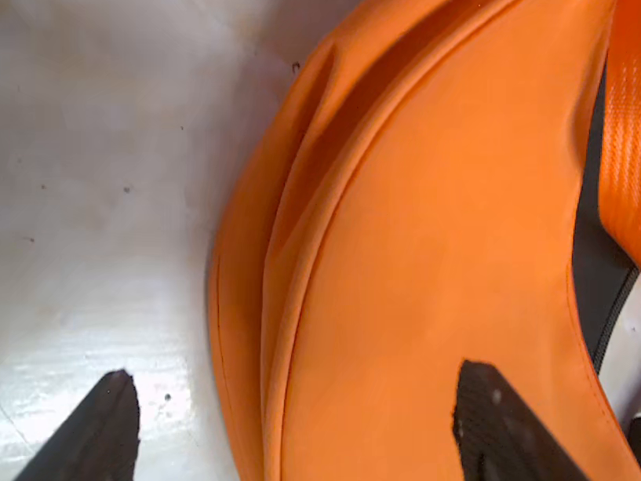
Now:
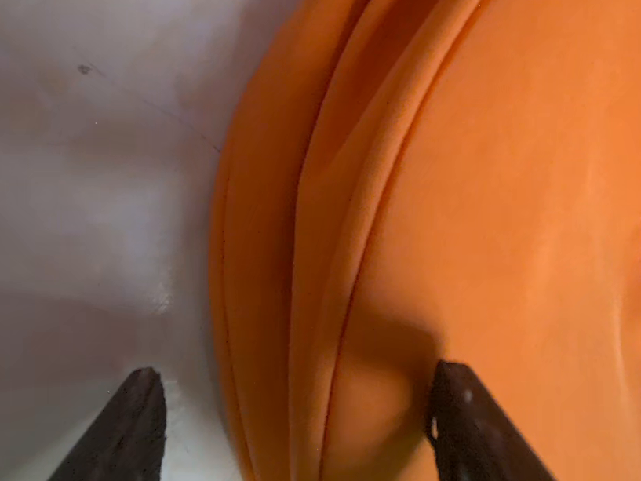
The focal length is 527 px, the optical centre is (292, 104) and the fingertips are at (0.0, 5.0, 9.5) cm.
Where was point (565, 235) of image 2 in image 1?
[469, 290]
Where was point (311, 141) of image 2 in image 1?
[271, 232]
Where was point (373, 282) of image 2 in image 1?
[308, 323]
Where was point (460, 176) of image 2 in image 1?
[366, 250]
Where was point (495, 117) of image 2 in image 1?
[389, 209]
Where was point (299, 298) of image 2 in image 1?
[265, 339]
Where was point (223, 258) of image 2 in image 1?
[216, 308]
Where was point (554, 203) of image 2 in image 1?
[448, 265]
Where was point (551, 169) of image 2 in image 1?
[441, 241]
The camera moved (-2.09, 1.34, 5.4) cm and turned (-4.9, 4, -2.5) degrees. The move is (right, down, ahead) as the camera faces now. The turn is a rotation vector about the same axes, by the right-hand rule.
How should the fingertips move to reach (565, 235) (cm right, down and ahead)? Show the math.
In image 1: (469, 290)
Lens distortion: small
With the camera's turn undone = (469, 290) rotated by (4.9, -4, 2.5) degrees = (418, 244)
Parallax in x = 418 − 565 = -147 px
Pixels from centre = 418 − 292 = 126 px
Depth = (focal length × move right − pixels from centre × move ahead) ÷ parallax = (527 × (-2.09) − 126 × 5.4) ÷ (-147) = (-1101.43 − 680.4) ÷ (-147) = -1781.83 ÷ (-147) = 12.1 cm
Right of the camera ≈ 6.3 cm
Down from the camera ≈ 2.8 cm
Offset = (right, down, depth) − fingertips = (6.3, 2.8, 12.1) − (0.0, 5.0, 9.5) = (6.3, -2.2, 2.6) cm
If I closed now, would that point be between the fingertips? no
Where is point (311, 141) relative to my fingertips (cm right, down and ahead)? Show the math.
In image 1: (271, 232)
Lens distortion: small
With the camera's turn undone = (271, 232) rotated by (4.9, -4, 2.5) degrees = (230, 184)
Parallax in x = 230 − 311 = -81 px
Pixels from centre = 230 − 292 = -62 px
Depth = (focal length × move right − pixels from centre × move ahead) ÷ parallax = (527 × (-2.09) − (-62) × 5.4) ÷ (-81) = (-1101.43 − (-334.8)) ÷ (-81) = -766.63 ÷ (-81) = 9.5 cm
Right of the camera = (x − centre x) × depth ÷ focal length = (311 − 292) × 9.5 ÷ 527 = 0.3 cm
Down from the camera = (y − centre y) × depth ÷ focal length = (141 − 104) × 9.5 ÷ 527 = 0.7 cm
Offset = (right, down, depth) − fingertips = (0.3, 0.7, 9.5) − (0.0, 5.0, 9.5) = (0.3, -4.3, 0.0) cm
If I closed now, would that point be between the fingertips? no
